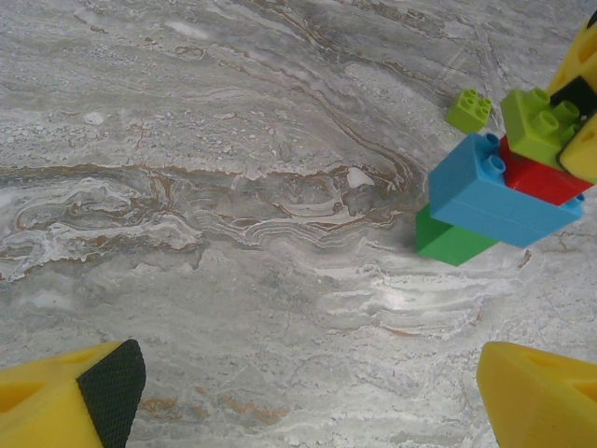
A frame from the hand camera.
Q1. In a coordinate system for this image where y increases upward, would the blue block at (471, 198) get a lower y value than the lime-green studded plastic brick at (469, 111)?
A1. yes

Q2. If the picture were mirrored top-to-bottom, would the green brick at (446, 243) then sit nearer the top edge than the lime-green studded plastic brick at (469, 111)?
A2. yes

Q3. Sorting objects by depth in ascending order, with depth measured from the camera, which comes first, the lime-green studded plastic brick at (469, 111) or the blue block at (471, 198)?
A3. the blue block

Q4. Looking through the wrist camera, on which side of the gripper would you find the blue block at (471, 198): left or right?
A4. right

